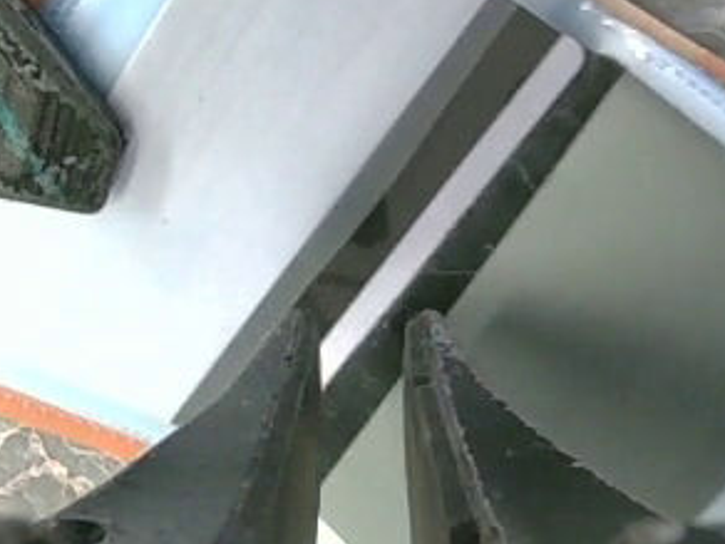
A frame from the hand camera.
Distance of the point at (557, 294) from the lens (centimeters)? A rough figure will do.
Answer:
roughly 16 centimeters
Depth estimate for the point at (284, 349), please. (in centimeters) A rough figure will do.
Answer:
roughly 13 centimeters
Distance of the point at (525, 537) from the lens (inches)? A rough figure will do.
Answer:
roughly 3 inches
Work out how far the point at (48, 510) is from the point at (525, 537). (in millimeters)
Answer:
roughly 155 millimeters
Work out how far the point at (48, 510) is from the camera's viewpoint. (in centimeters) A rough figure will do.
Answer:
roughly 21 centimeters
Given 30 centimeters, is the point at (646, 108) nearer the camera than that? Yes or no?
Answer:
yes
